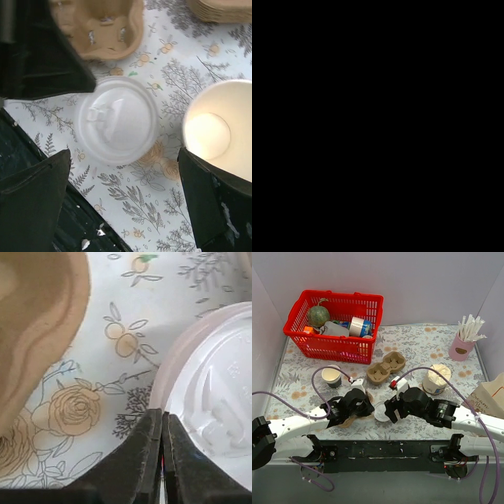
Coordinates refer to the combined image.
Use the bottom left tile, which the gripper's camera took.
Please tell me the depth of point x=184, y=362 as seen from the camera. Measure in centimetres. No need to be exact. I'd say 15 cm.
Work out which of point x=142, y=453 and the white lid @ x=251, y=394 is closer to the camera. The nearer one is point x=142, y=453.
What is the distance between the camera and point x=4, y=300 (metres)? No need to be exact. Depth: 0.18 m.
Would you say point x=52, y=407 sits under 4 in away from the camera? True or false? false
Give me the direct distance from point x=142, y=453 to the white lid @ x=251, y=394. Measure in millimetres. I'd say 88 mm.
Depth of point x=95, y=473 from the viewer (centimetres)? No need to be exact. About 9 cm from the camera.
